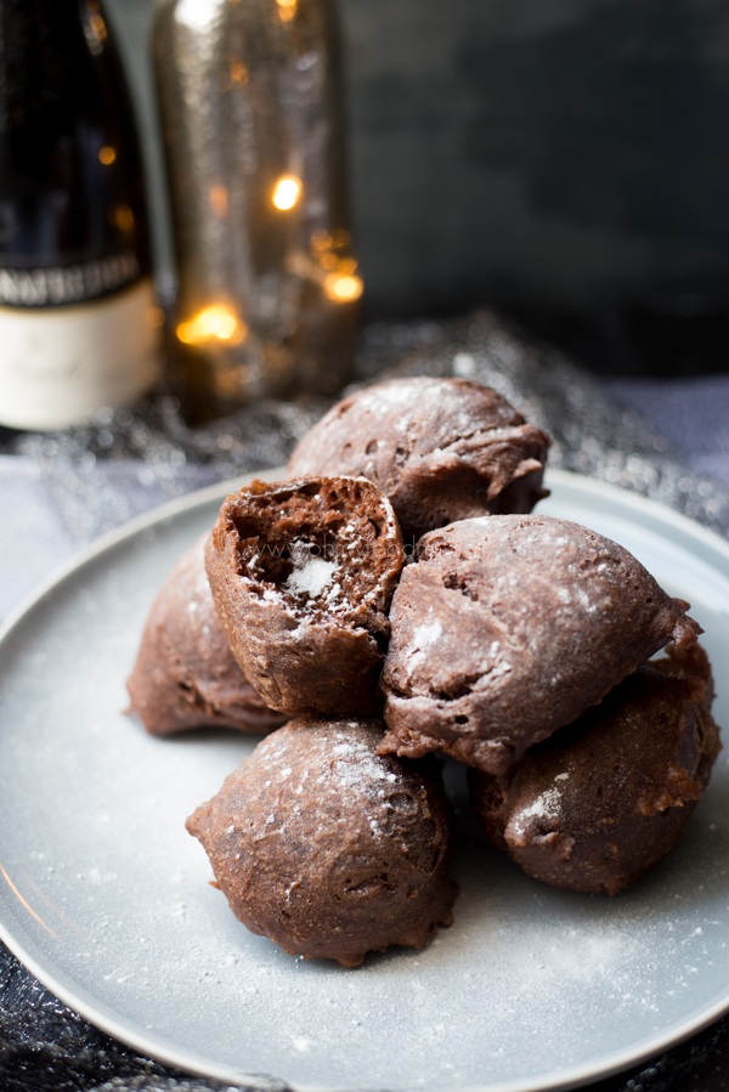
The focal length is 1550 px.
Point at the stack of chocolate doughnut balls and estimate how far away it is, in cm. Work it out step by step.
Location: (420, 674)
Edges: (182, 563), (693, 805)
Size in the image = √((693 − 182)² + (805 − 563)²) = 565 px
True size ≈ 12.5 cm
Depth = focal length × true size / size in the image = 1550 × 12.5 / 565 = 34.3 cm
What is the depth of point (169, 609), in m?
0.402
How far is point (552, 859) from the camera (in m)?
0.339
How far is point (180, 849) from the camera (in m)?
0.372
